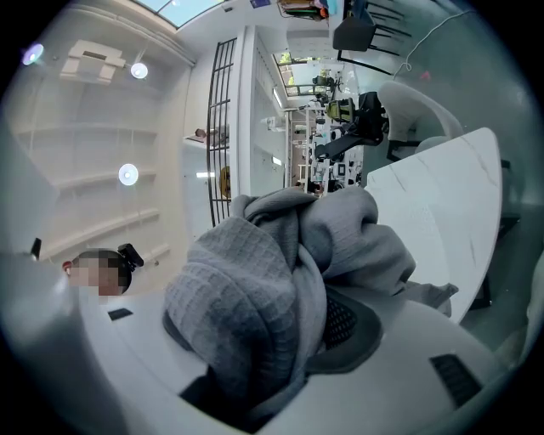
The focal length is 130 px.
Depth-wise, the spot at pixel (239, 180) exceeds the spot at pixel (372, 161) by 117 centimetres.
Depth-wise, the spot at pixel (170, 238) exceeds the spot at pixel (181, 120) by 120 centimetres.
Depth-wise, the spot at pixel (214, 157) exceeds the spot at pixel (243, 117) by 65 centimetres.
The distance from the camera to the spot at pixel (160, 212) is 402 centimetres.
